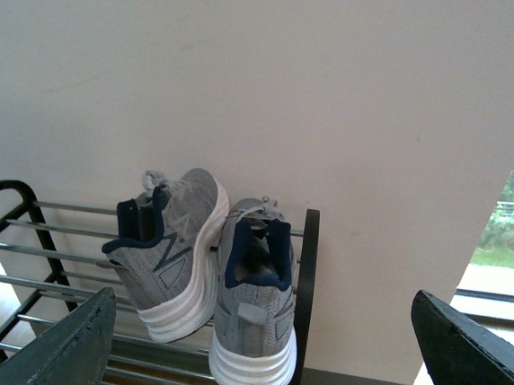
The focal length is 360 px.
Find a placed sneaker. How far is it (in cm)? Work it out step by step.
Pixel: (169, 226)
Edge pixels: (150, 336), (171, 181)
Size in the image = sqrt((171 - 150)^2 + (336 - 181)^2) = 156 px
Actual size ≈ 16.1 cm
Distance from the camera = focal length * actual size / size in the image = 360 * 16.1 / 156 = 37.2 cm
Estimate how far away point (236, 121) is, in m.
0.50
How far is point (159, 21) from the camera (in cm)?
45.0
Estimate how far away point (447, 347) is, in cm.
8.4
